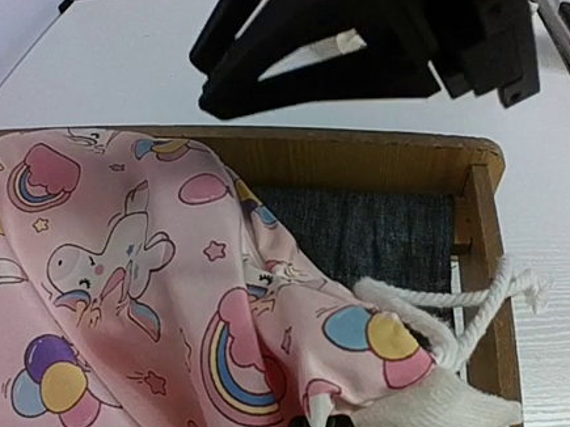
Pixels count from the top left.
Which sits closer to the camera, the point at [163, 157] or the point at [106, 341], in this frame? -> The closer one is the point at [106, 341].
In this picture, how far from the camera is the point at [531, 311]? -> Roughly 26.5 centimeters from the viewpoint.
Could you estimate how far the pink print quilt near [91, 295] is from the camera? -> Close to 14.1 centimeters.
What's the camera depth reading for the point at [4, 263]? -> About 13.1 centimeters.
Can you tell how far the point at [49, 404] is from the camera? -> About 10.5 centimeters.
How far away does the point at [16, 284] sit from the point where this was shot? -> Its depth is about 12.7 centimeters.
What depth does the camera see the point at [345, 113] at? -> Close to 39.4 centimeters.
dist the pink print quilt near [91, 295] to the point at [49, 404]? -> That's roughly 4.4 centimeters.
